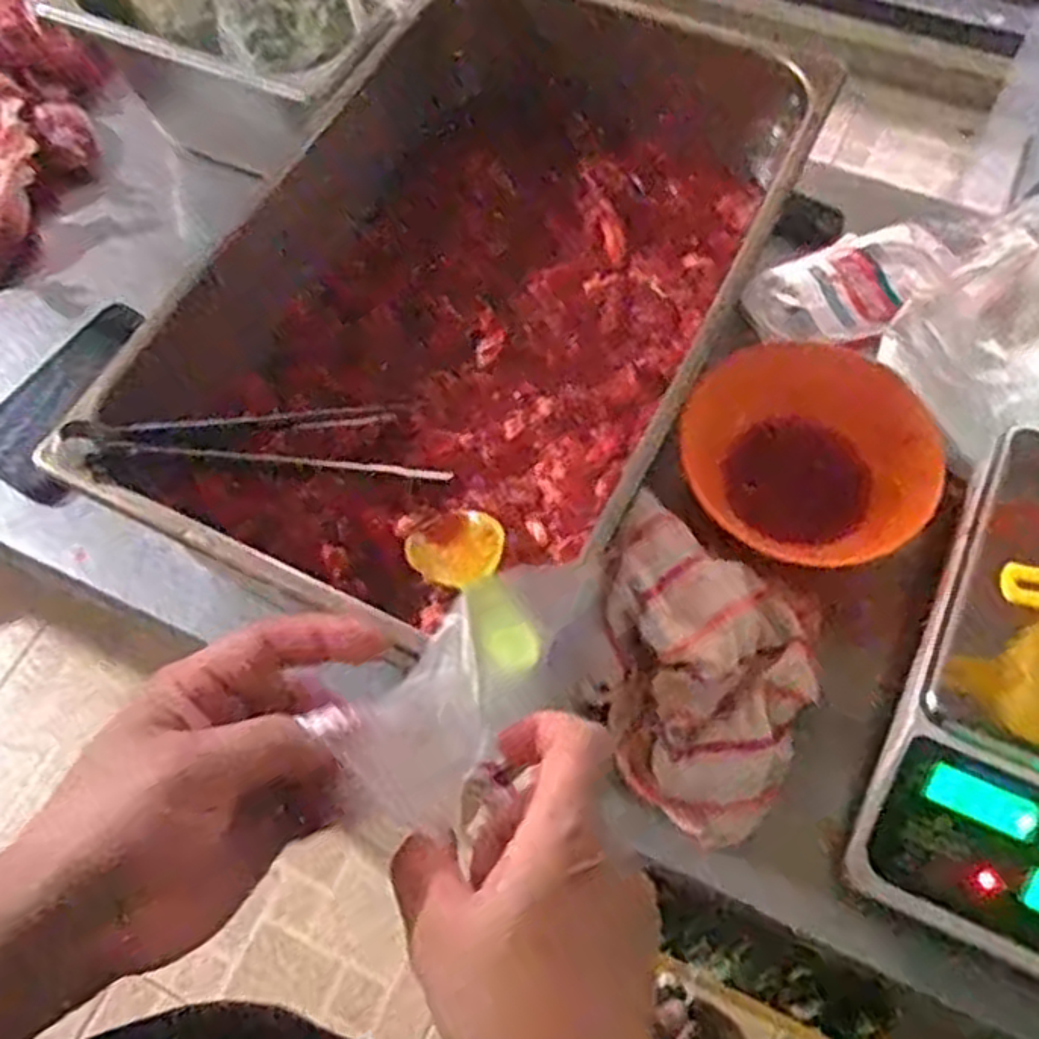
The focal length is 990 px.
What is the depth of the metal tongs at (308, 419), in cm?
63.1
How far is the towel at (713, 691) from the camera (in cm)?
59.4
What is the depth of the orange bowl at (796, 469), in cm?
70.9
